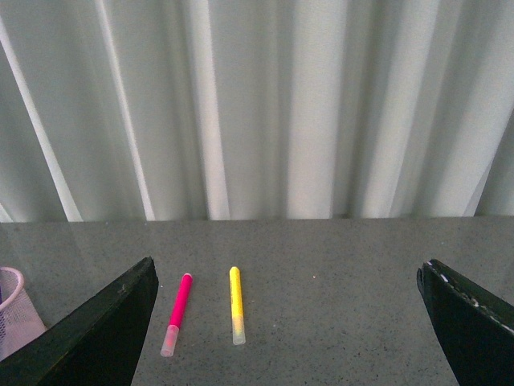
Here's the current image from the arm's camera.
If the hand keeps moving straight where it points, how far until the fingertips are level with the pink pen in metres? 0.210
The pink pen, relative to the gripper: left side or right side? left
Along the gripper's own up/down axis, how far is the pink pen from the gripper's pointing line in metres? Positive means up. -0.286
